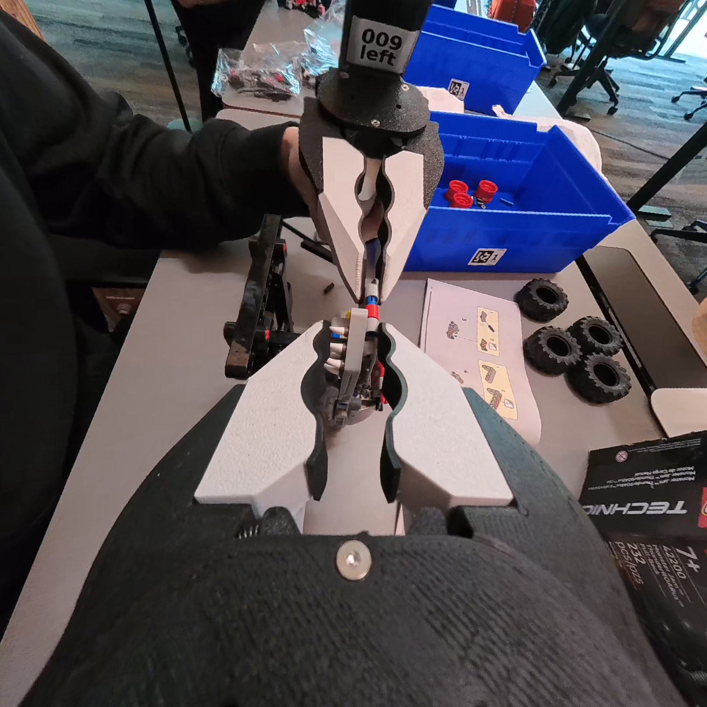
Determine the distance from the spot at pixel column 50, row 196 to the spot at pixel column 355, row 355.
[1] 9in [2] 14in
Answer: 2
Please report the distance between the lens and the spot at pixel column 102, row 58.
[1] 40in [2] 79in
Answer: 2
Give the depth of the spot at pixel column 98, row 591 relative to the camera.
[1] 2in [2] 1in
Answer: 1
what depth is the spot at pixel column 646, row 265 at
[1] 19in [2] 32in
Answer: 1
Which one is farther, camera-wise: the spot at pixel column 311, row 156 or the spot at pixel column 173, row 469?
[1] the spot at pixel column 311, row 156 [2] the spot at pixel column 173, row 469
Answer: 1
